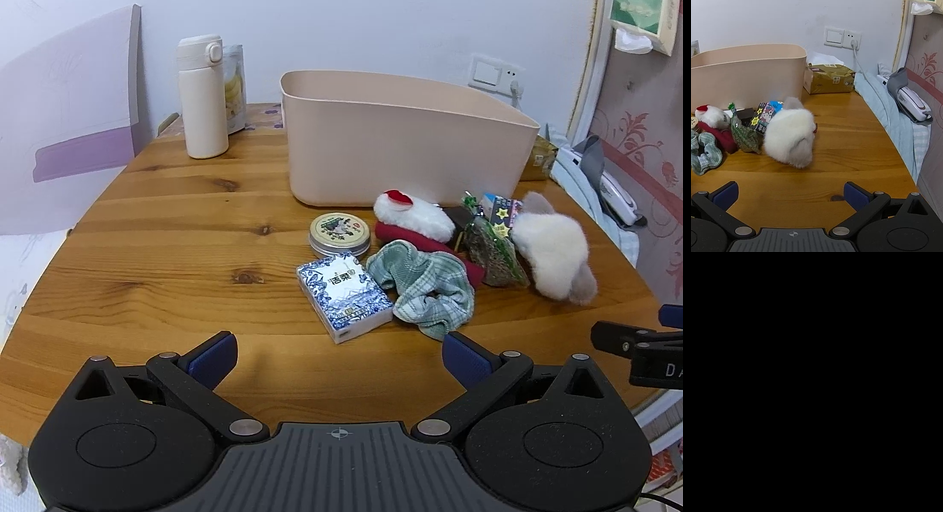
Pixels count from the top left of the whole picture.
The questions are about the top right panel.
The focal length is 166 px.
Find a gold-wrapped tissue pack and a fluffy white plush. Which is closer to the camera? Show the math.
Gold-wrapped tissue pack: pixel (830, 79), depth ≈ 39.6 cm
Fluffy white plush: pixel (790, 137), depth ≈ 22.5 cm
Comparison: 22.5 < 39.6
Answer: fluffy white plush
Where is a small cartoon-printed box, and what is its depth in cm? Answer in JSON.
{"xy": [767, 117], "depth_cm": 27.2}
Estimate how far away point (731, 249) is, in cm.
4.5
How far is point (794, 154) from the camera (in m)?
0.223
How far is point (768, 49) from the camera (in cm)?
41.5
